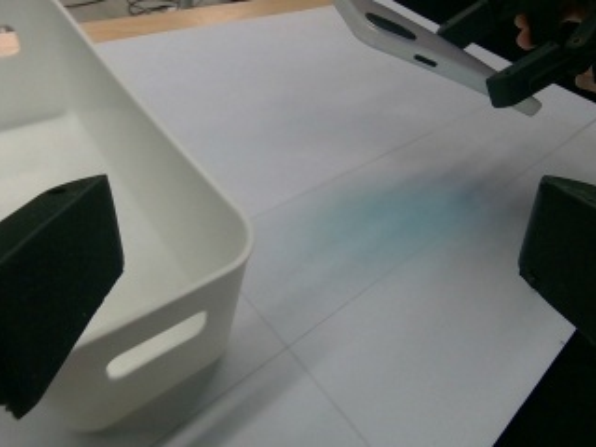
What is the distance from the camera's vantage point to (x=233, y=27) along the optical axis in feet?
1.692

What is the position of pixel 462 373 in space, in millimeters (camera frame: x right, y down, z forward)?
(98, 89, 241)

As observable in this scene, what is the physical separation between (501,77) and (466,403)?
0.189m

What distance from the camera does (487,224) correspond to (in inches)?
13.28

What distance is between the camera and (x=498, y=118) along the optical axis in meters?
0.467

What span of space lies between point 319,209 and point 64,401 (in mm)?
211

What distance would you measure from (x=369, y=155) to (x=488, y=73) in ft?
0.449

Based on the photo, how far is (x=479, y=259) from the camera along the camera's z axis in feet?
1.010

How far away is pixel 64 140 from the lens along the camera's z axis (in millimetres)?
315

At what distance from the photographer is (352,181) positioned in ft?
1.130

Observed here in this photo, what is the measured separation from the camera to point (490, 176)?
0.385 metres

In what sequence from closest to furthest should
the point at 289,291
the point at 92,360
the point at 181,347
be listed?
1. the point at 92,360
2. the point at 181,347
3. the point at 289,291

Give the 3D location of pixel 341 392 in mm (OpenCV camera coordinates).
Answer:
(24, 92, 220)

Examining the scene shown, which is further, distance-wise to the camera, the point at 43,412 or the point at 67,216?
the point at 43,412

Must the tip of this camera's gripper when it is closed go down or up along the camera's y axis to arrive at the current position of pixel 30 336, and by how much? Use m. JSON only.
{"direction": "down", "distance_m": 0.022}

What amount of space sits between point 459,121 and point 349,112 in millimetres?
128

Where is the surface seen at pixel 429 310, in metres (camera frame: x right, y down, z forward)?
(0.087, 0.057, 0.268)

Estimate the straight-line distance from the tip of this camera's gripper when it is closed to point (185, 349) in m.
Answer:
0.105

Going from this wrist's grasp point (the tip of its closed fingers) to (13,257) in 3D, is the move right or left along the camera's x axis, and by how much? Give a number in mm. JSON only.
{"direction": "left", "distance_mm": 45}

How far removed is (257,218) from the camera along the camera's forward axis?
0.975 ft

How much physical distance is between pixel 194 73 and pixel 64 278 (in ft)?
1.300

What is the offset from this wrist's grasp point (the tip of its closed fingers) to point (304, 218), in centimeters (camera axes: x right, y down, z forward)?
(0.1, 0.1, 19.7)

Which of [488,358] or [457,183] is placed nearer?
[488,358]

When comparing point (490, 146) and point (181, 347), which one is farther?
point (490, 146)

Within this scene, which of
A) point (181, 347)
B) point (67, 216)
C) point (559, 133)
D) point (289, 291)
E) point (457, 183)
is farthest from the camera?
point (559, 133)

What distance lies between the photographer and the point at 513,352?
257 millimetres

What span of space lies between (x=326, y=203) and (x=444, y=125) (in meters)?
0.197
